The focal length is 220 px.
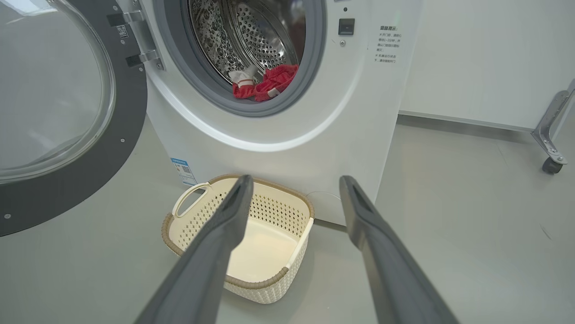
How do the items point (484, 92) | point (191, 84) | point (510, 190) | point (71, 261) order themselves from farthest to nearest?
point (484, 92), point (510, 190), point (71, 261), point (191, 84)

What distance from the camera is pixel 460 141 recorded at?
874 millimetres

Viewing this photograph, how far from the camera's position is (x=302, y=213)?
0.504 m

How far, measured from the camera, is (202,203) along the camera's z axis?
0.540m

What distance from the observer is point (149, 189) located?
76.0cm

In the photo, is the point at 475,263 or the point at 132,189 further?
the point at 132,189

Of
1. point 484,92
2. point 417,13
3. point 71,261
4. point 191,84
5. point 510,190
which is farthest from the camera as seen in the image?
point 484,92

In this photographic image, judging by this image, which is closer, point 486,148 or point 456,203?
point 456,203

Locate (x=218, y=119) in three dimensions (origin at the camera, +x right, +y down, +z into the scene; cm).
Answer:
(-15.6, -13.4, 50.5)

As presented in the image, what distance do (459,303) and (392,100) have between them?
43.0 centimetres

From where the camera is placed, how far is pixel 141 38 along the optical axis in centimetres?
42.7

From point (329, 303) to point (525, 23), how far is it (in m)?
0.989

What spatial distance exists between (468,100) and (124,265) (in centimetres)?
123.0

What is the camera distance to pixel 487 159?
2.535ft

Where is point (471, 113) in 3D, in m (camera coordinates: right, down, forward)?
(0.708, -0.249, 0.822)

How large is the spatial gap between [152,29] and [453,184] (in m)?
0.896

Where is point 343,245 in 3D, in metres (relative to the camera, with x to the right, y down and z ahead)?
(0.143, 0.169, 0.553)

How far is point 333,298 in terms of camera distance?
1.501 ft

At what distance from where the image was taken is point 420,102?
2.856 ft

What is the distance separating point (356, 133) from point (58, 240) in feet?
2.797

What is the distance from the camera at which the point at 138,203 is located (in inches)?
27.95

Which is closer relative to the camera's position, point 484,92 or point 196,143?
point 196,143

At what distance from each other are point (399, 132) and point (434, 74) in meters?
0.248
